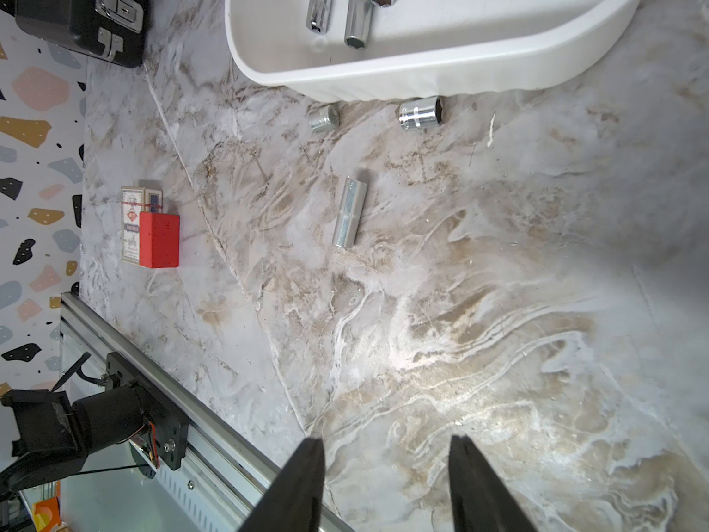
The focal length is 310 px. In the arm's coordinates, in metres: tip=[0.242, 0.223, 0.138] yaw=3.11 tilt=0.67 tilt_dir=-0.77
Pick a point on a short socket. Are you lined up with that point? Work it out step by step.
Short socket: at (323, 118)
Spot straight below the gripper: (487, 354)
Error right in the picture ≈ -0.121 m
Error up in the picture ≈ 0.159 m
Picture right, in the arm's axes = (cos(yaw), sin(yaw)) = (cos(3.11), sin(3.11)) = (-1.000, 0.032)
Picture up, in the arm's axes = (-sin(yaw), cos(yaw)) = (-0.032, -1.000)
Move = error right × picture right + error up × picture up = -0.121 × (-1.000, 0.032) + 0.159 × (-0.032, -1.000) = (0.116, -0.163) m
Target = tip + move = (0.242, 0.223) + (0.116, -0.163) = (0.358, 0.060) m
Length of the move = √(0.116² + (-0.163)²) = 0.200 m
Lined up (within 0.02 m)? 0.200 ≥ 0.02, so no
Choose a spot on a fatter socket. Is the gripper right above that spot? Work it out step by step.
Fatter socket: at (419, 113)
Spot straight below the gripper: (487, 354)
Error right in the picture ≈ -0.042 m
Error up in the picture ≈ 0.147 m
Picture right, in the arm's axes = (cos(yaw), sin(yaw)) = (cos(3.11), sin(3.11)) = (-1.000, 0.032)
Picture up, in the arm's axes = (-sin(yaw), cos(yaw)) = (-0.032, -1.000)
Move = error right × picture right + error up × picture up = -0.042 × (-1.000, 0.032) + 0.147 × (-0.032, -1.000) = (0.037, -0.148) m
Target = tip + move = (0.242, 0.223) + (0.037, -0.148) = (0.279, 0.075) m
Length of the move = √(0.037² + (-0.148)²) = 0.153 m
Lined up (within 0.02 m)? 0.153 ≥ 0.02, so no
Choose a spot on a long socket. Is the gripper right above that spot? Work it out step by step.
Long socket: at (350, 213)
Spot straight below the gripper: (487, 354)
Error right in the picture ≈ -0.097 m
Error up in the picture ≈ 0.090 m
Picture right, in the arm's axes = (cos(yaw), sin(yaw)) = (cos(3.11), sin(3.11)) = (-1.000, 0.032)
Picture up, in the arm's axes = (-sin(yaw), cos(yaw)) = (-0.032, -1.000)
Move = error right × picture right + error up × picture up = -0.097 × (-1.000, 0.032) + 0.090 × (-0.032, -1.000) = (0.094, -0.093) m
Target = tip + move = (0.242, 0.223) + (0.094, -0.093) = (0.336, 0.130) m
Length of the move = √(0.094² + (-0.093)²) = 0.132 m
Lined up (within 0.02 m)? 0.132 ≥ 0.02, so no
